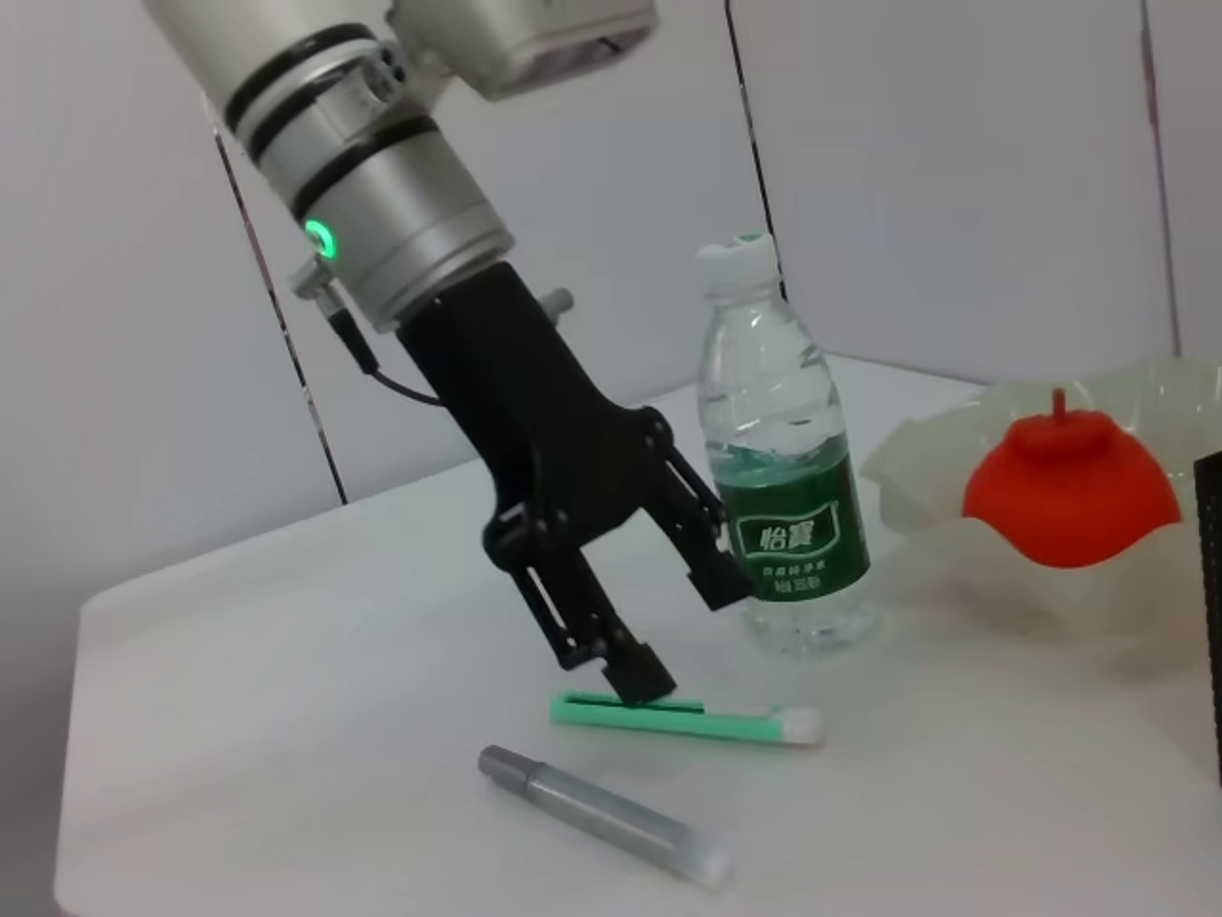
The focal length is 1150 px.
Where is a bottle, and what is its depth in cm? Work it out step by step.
Pixel: (781, 472)
Edges: (737, 239), (816, 654)
Span in pixels = sqrt((816 - 737)^2 + (654 - 239)^2) = 422 px
True span ≈ 18.0 cm
Depth = focal length * true span / span in pixels = 1150 * 18.0 / 422 = 49.1 cm
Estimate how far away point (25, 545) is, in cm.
81.7
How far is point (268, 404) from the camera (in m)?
0.867
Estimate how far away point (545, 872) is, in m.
0.406
